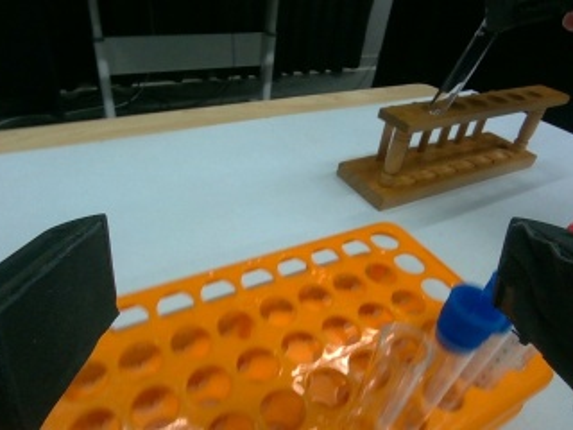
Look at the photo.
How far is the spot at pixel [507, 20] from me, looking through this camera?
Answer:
28.0cm
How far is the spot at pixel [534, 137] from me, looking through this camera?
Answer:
54.7cm
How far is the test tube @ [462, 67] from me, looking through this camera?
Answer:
31.8cm
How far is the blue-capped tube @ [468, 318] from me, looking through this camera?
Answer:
11.5cm
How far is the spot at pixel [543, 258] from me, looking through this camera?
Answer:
7.5cm
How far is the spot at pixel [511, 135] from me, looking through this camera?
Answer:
54.3cm
